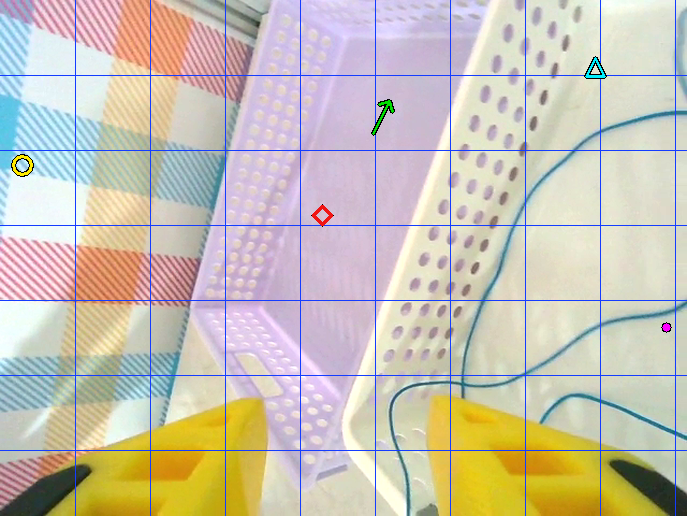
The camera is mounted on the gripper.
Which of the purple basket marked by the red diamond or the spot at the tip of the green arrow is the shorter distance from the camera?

spot at the tip of the green arrow

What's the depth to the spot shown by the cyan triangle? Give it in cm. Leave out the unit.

23.2

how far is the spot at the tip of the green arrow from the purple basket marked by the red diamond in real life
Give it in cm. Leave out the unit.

12.4

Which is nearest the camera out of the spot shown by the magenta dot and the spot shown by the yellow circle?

spot shown by the magenta dot

